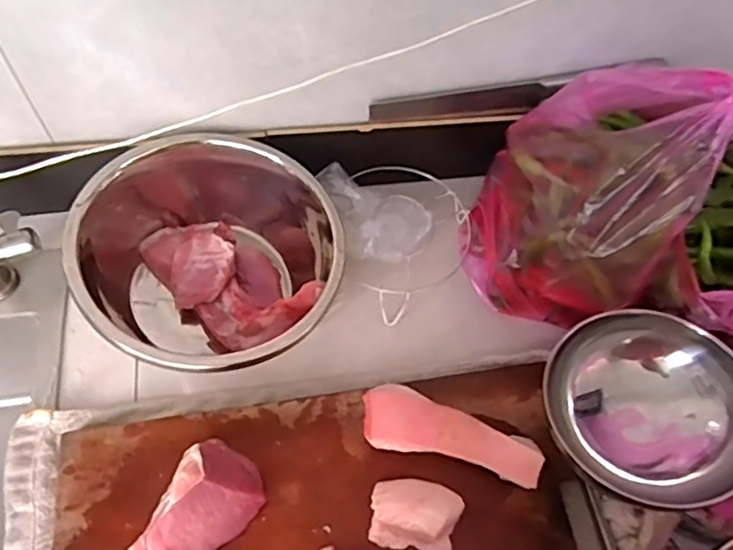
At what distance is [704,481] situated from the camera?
456 millimetres

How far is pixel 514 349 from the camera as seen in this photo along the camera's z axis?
61.3 centimetres

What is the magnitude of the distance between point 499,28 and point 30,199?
51.8 centimetres

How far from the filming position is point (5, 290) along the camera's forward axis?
60.6 cm

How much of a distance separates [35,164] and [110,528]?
354mm

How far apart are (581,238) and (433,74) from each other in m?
0.214

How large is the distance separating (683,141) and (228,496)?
1.424ft

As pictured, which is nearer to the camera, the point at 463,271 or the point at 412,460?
the point at 412,460

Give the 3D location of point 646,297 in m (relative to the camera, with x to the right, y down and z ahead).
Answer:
(0.251, 0.020, 0.537)

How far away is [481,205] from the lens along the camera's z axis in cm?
62.2

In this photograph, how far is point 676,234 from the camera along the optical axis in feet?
1.498

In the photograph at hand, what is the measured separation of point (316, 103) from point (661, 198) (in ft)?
1.058

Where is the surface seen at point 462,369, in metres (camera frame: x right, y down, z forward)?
(0.095, 0.094, 0.597)

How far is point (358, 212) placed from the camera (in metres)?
0.588

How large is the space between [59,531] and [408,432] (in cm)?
28.9

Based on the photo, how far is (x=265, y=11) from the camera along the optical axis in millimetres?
499

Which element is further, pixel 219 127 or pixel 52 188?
pixel 52 188

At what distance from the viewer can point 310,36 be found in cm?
52.6

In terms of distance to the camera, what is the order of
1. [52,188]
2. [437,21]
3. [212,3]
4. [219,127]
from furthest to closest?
1. [52,188]
2. [219,127]
3. [437,21]
4. [212,3]

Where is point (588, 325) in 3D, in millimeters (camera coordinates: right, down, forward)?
(192, 44, 522)

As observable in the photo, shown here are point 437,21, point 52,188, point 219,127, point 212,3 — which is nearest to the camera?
point 212,3

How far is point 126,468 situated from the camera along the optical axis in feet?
1.658

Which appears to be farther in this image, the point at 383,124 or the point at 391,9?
the point at 383,124
